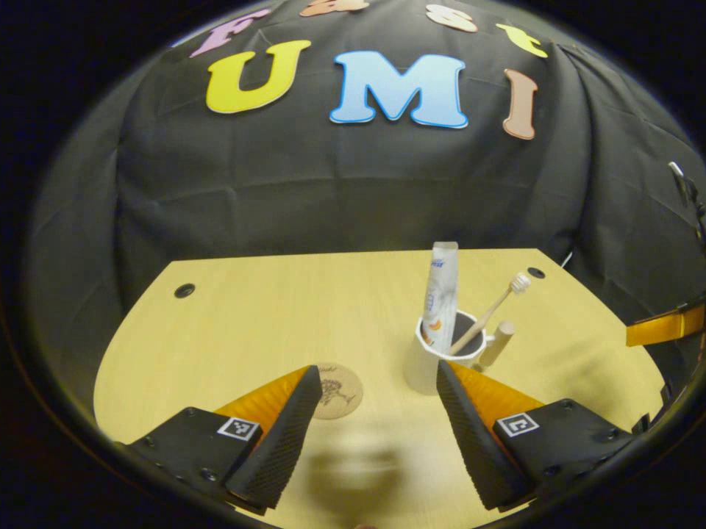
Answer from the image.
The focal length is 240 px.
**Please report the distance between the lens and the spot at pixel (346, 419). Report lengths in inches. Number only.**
8.8

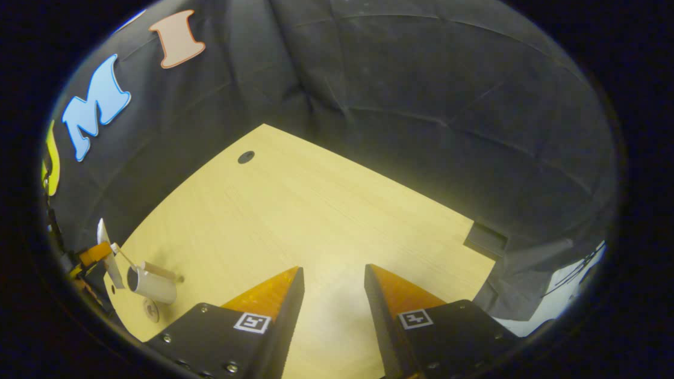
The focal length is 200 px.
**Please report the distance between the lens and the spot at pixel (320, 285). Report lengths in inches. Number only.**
10.5

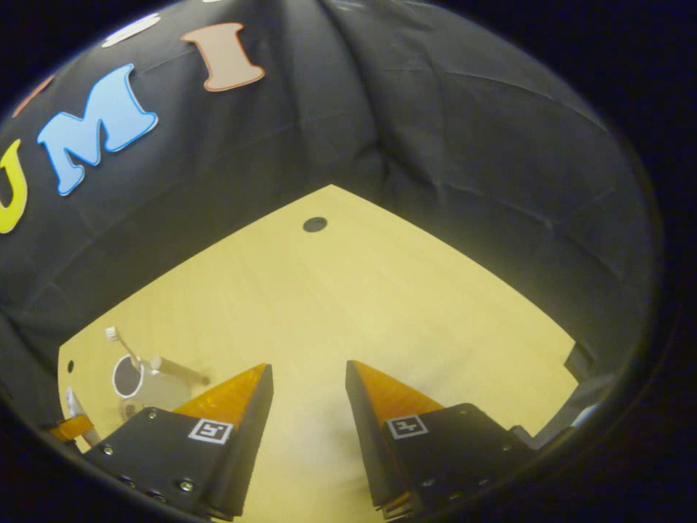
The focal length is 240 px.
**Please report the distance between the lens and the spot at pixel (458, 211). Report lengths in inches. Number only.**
23.4

